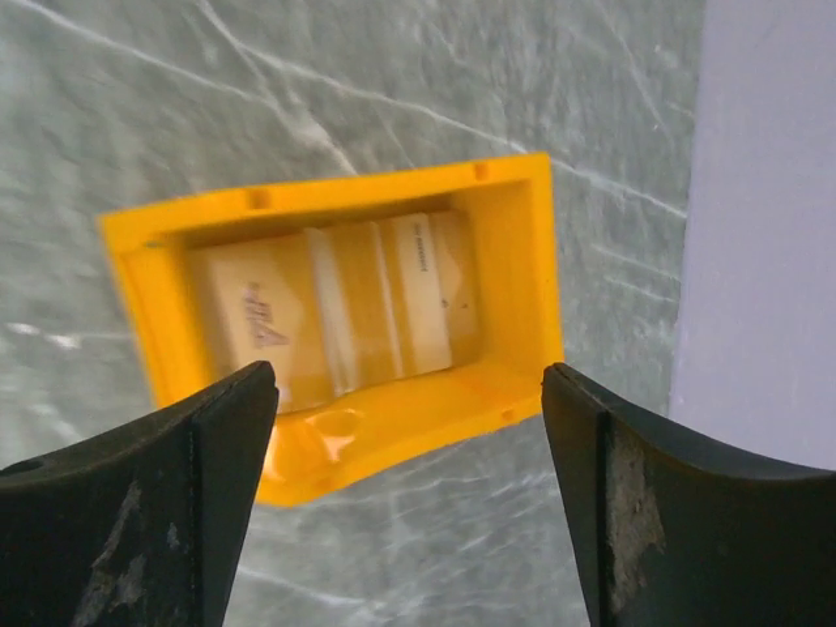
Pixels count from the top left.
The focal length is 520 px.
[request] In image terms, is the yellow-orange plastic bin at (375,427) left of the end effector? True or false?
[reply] True
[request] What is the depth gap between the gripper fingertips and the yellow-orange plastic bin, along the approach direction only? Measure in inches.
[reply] 1.0 inches
